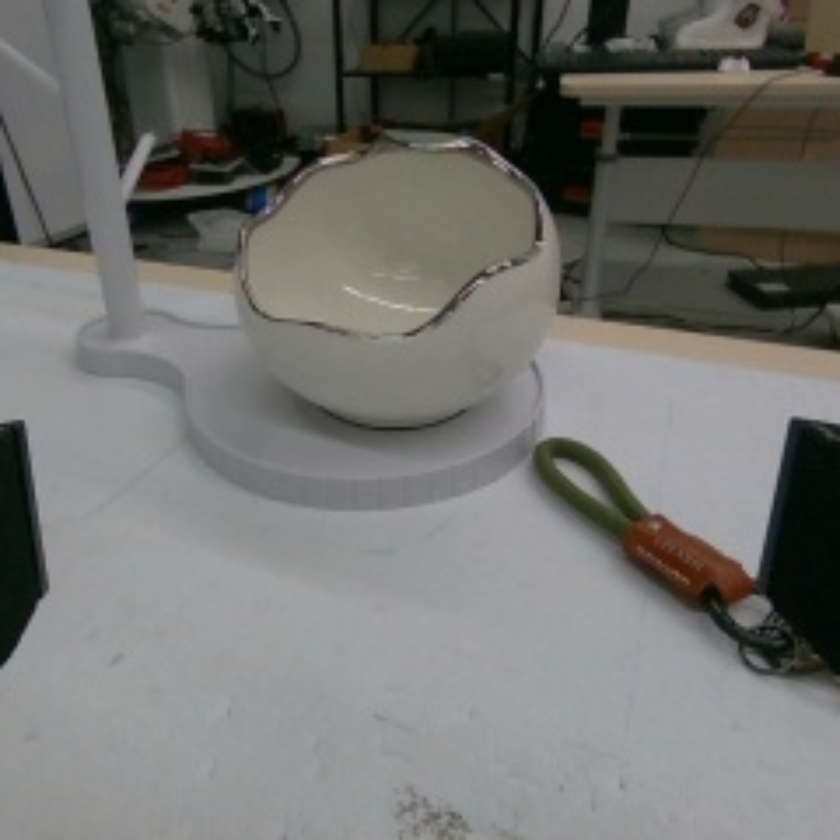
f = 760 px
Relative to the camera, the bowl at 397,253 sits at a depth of 36.1 cm.
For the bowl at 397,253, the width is 12.7 cm.
